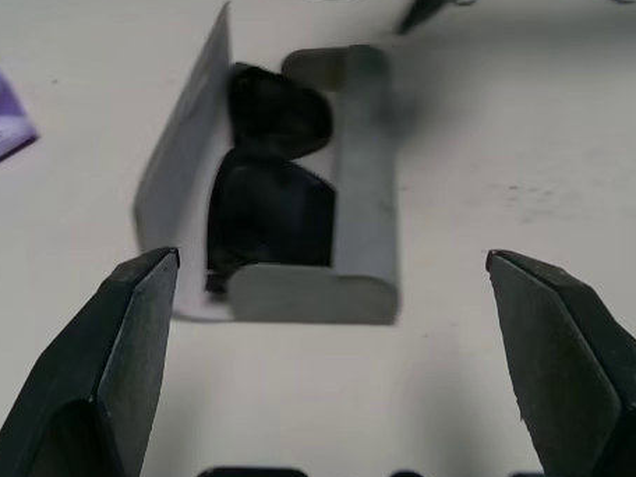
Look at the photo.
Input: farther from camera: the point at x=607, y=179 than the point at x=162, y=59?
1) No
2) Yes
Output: 1) No
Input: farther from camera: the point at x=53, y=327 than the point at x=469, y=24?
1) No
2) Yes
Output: 1) No
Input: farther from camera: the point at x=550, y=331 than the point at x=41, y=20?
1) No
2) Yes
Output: 1) No
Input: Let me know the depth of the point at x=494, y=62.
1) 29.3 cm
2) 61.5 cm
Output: 1) 29.3 cm
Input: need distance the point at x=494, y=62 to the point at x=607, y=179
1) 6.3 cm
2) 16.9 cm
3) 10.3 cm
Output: 3) 10.3 cm
